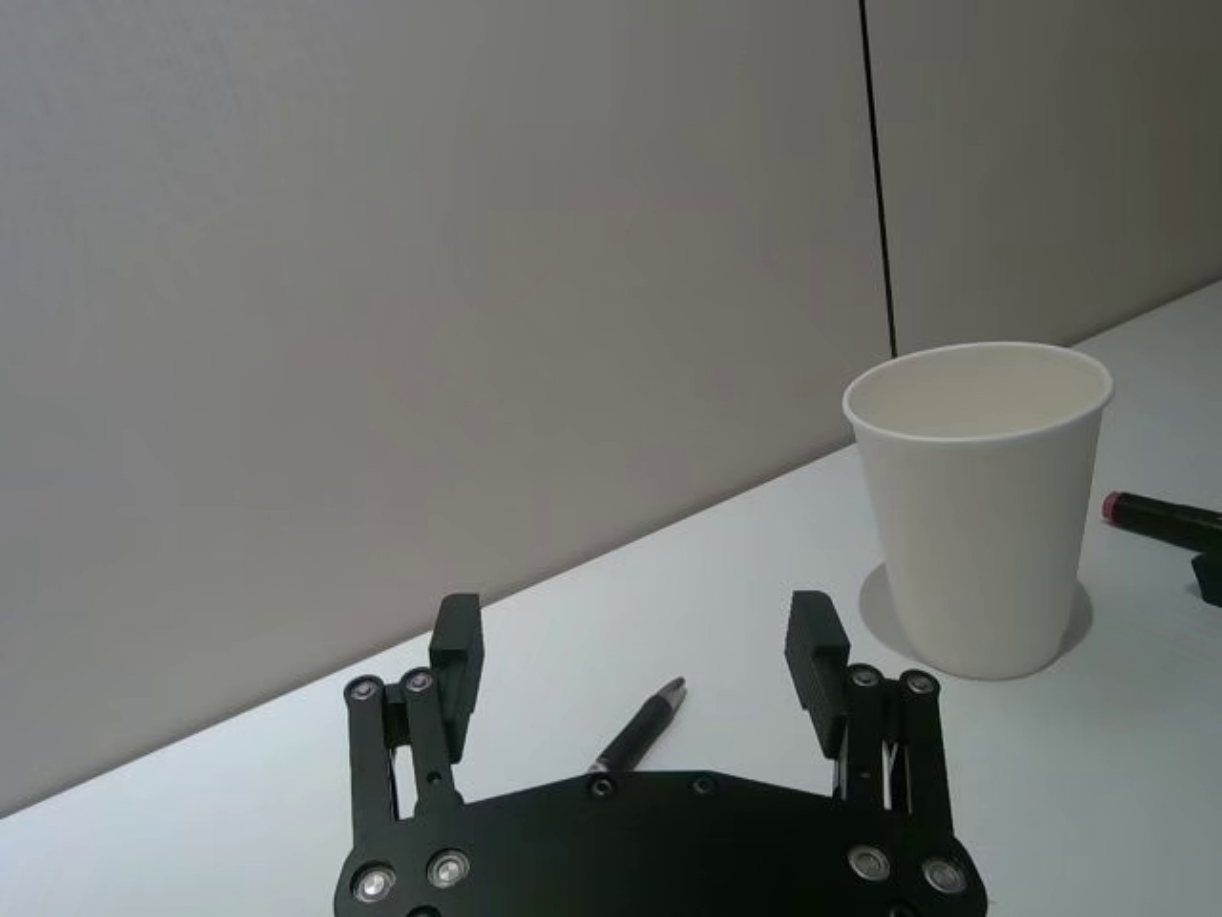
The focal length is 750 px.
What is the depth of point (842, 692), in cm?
15.0
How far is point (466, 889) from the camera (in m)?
0.10
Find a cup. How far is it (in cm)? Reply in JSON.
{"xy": [982, 526], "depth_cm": 25.5}
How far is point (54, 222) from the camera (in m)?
0.29
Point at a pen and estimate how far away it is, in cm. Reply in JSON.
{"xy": [655, 715], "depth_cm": 30.3}
